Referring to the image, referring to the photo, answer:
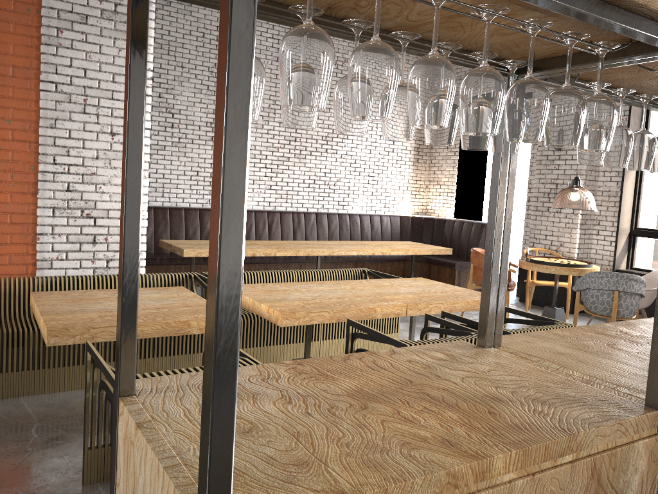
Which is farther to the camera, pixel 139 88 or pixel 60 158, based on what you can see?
pixel 60 158

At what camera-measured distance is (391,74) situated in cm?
105

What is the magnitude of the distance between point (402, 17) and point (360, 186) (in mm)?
8907

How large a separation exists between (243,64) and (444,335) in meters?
3.59

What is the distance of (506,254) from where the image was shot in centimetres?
192

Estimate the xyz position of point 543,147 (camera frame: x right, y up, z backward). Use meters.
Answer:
(3.19, 1.30, -8.46)

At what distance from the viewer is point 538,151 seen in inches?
337

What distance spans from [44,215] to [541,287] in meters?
6.75

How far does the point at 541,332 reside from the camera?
2190 mm

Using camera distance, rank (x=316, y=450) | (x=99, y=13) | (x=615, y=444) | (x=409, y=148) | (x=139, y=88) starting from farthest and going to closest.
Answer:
1. (x=409, y=148)
2. (x=99, y=13)
3. (x=615, y=444)
4. (x=139, y=88)
5. (x=316, y=450)

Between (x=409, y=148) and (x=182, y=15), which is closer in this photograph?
(x=182, y=15)

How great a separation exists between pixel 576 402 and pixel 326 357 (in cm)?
68

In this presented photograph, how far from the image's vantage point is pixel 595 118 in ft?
4.67

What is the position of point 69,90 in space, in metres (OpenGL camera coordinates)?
(-2.02, 1.13, -4.44)

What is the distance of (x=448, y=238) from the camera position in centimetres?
991

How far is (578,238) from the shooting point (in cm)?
800

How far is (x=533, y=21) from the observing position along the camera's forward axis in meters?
1.28

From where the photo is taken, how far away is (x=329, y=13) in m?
1.42

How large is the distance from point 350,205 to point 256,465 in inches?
365

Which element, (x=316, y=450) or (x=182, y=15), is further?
(x=182, y=15)

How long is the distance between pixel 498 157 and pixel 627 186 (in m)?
6.87

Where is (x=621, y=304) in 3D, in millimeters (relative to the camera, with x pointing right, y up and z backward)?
(2868, -678, -5582)

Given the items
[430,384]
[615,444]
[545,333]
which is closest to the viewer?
[615,444]
